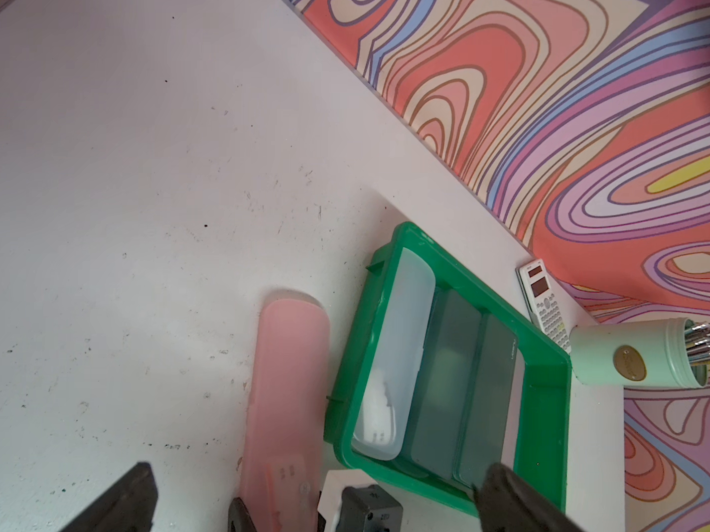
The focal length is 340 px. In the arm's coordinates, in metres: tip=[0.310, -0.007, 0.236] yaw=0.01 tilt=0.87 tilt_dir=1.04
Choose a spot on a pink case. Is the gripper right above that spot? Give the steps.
Pink case: at (286, 400)
Going straight down, the gripper lands at: (177, 416)
Error right in the image: about 0.100 m
Error up in the image: about 0.009 m
Image right, in the arm's axes = (cos(yaw), sin(yaw)) = (cos(0.01), sin(0.01)) = (1.000, 0.010)
Image up, in the arm's axes = (-sin(yaw), cos(yaw)) = (-0.010, 1.000)
Move = error right * image right + error up * image up = 0.100 * (1.000, 0.010) + 0.009 * (-0.010, 1.000) = (0.100, 0.010) m
Goal = tip + move = (0.310, -0.007) + (0.100, 0.010) = (0.410, 0.003) m
Distance to move = sqrt(0.100^2 + 0.010^2) = 0.100 m
Lined up (within 0.02 m)? 0.100 >= 0.02, so no
